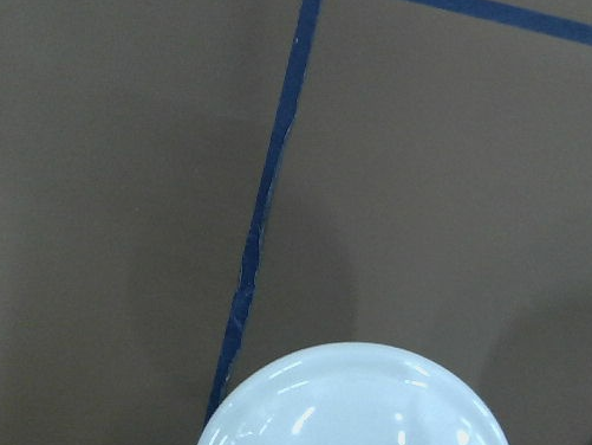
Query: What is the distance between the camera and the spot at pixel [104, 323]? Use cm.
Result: 25.9
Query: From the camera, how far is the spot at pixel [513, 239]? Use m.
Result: 0.252
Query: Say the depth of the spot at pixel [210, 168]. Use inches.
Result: 10.1
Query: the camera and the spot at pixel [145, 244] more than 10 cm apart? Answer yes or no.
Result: yes
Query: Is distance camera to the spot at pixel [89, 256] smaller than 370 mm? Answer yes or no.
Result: yes
